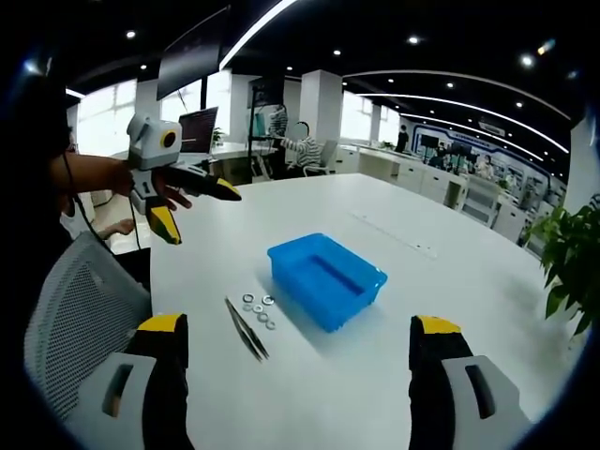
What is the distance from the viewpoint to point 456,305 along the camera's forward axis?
0.901 feet

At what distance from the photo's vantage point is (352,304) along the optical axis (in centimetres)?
23.0

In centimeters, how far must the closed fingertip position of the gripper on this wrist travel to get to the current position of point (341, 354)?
14.2

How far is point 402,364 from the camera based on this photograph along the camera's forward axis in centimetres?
19.2

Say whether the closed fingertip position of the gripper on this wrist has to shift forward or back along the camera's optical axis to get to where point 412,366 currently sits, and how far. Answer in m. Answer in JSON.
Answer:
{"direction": "back", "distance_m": 0.058}

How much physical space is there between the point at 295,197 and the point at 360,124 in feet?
17.696

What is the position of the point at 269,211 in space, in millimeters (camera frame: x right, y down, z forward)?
(-97, -54, 598)

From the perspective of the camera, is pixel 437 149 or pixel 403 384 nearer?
pixel 403 384

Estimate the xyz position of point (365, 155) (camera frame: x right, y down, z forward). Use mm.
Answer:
(1056, -1228, 3012)

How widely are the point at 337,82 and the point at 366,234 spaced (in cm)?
460.6

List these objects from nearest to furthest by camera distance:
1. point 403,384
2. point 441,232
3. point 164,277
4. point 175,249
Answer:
point 403,384 < point 164,277 < point 175,249 < point 441,232

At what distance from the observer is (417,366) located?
6.2 centimetres

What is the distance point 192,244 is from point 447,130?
709.8 centimetres

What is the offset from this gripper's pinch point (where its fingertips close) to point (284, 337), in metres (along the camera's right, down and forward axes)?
(-0.027, 0.082, 0.112)

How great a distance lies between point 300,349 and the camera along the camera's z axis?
0.221 meters

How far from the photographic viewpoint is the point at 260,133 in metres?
1.816

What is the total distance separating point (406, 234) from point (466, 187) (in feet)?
6.247

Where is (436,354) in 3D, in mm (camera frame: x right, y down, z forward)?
(61, 57, 61)

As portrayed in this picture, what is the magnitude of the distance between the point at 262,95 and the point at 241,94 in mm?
2545

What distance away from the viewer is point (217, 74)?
2.945m

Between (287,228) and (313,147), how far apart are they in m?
2.031

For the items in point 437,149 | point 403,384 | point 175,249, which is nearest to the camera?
point 403,384

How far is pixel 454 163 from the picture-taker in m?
3.456

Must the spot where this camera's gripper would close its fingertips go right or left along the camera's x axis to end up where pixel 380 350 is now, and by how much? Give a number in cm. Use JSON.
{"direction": "right", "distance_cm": 10.2}

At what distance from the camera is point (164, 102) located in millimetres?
2594

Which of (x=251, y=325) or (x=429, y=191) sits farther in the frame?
(x=429, y=191)

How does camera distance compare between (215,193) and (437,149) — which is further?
(437,149)
